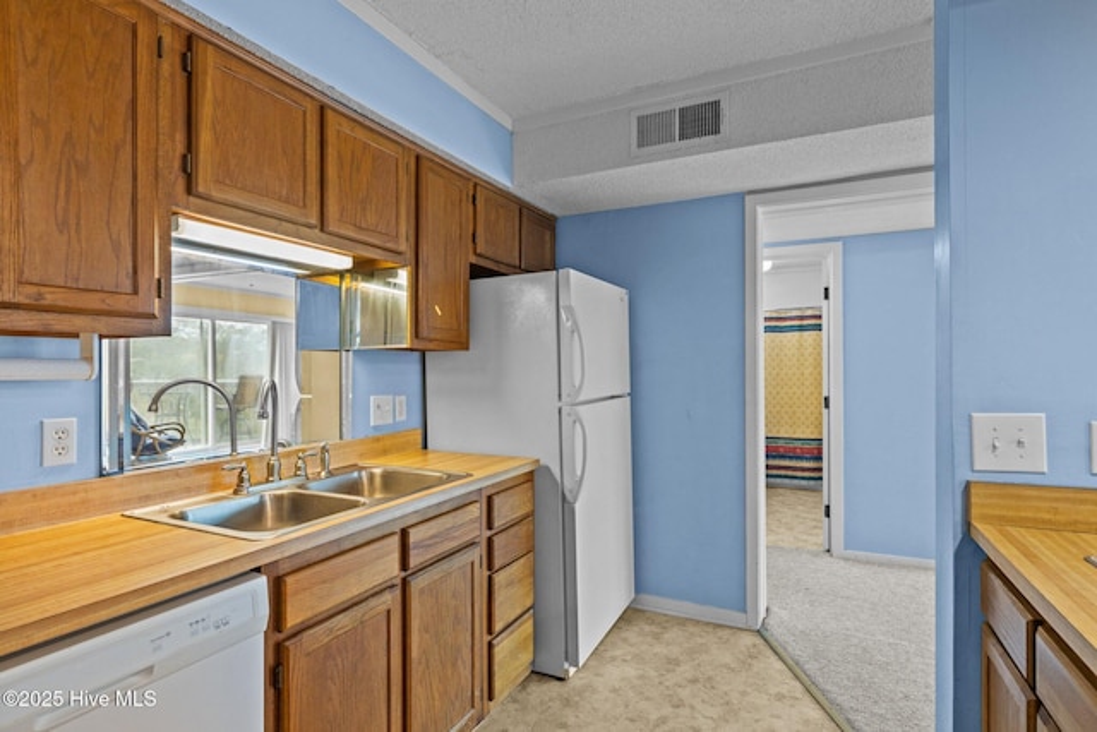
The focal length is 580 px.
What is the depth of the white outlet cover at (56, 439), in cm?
146.6
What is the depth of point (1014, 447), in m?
1.273
